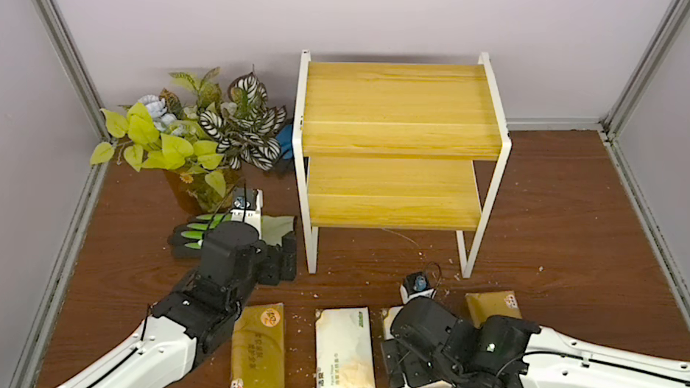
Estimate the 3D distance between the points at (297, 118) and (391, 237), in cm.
40.1
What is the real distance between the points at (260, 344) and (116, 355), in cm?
32.7
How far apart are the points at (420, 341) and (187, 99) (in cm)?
62.5
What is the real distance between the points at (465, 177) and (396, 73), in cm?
22.2
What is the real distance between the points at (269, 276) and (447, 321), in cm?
27.4
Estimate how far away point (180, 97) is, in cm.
100.0
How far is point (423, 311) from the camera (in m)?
0.623
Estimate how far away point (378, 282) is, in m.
0.984
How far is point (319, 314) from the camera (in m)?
0.884
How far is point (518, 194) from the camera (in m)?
1.116
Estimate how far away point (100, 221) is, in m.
1.095
